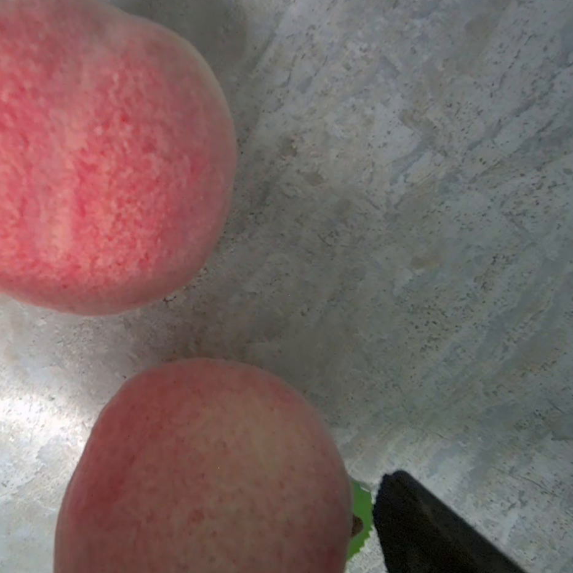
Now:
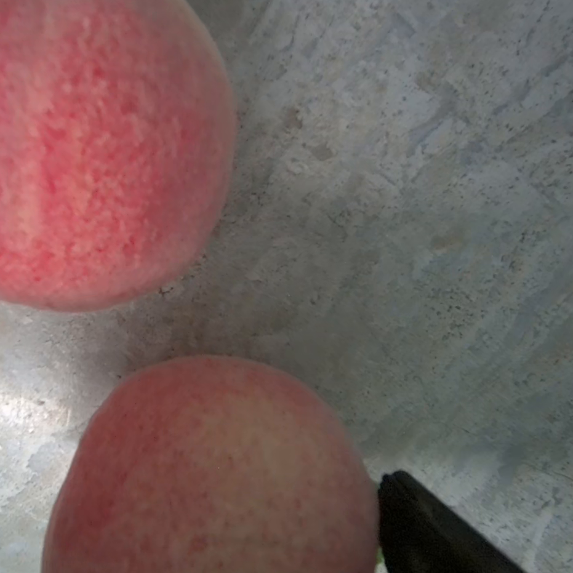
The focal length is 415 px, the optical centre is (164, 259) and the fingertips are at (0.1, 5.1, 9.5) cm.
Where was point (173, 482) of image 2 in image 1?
[175, 464]
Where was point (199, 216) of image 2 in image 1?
[203, 236]
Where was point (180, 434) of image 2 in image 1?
[181, 424]
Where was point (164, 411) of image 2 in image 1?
[167, 404]
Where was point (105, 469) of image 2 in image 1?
[115, 453]
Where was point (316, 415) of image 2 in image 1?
[299, 412]
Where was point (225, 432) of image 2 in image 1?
[221, 423]
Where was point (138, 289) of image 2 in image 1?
[148, 297]
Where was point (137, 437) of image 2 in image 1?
[144, 425]
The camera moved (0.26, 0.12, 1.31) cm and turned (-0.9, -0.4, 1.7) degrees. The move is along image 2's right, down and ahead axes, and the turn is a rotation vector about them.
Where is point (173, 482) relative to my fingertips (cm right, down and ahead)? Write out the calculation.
Match in image 1: (175, 464)
Lens distortion: small, but non-square pixels can throw off triangulation
Depth ~ 7.6 cm
Right of the camera ~ 0.2 cm
Down from the camera ~ 3.8 cm
Offset = (right, down, depth) - fingertips = (0.2, 3.8, 7.6) - (0.1, 5.1, 9.5) = (0.1, -1.3, -1.9) cm
Between the fingers? no
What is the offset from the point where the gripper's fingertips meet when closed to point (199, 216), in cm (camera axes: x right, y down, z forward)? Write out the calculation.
Match in image 1: (203, 236)
Lens distortion: small
Without the rotation = (203, 236) rotated by (0.9, 0.4, -1.7) degrees = (205, 228)
Shift in y = 228 - 216 = 12 px
Pixels from centre = 228 - 259 = -31 px
Depth = (focal length * move down - pixels from centre * move ahead) / shift = (415 * 0.12 - (-31) * 1.31) / 12 = (49.8 - (-40.61)) / 12 = 90.41 / 12 = 7.5 cm
Right of the camera = (x - centre x) * depth / focal length = (199 - 164) * 7.5 / 415 = 0.6 cm
Down from the camera = (y - centre y) * depth / focal length = (216 - 259) * 7.5 / 415 = -0.8 cm
Offset = (right, down, depth) - fingertips = (0.6, -0.8, 7.5) - (0.1, 5.1, 9.5) = (0.5, -5.9, -2.0) cm
Between the fingers? no
